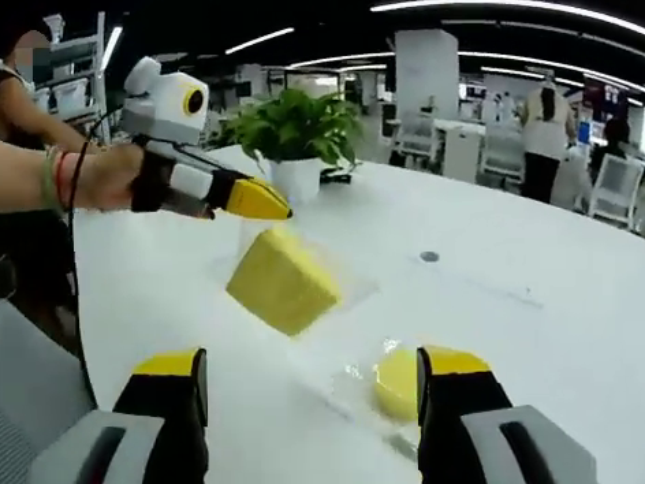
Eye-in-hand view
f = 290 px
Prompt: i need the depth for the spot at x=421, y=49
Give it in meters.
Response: 4.298m

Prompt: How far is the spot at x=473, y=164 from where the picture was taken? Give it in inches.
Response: 106.6in

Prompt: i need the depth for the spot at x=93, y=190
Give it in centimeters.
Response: 20.6cm

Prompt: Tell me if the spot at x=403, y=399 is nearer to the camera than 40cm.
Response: yes

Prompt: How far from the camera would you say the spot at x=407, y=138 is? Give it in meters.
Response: 3.244m

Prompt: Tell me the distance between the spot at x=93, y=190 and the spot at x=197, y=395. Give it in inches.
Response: 9.3in

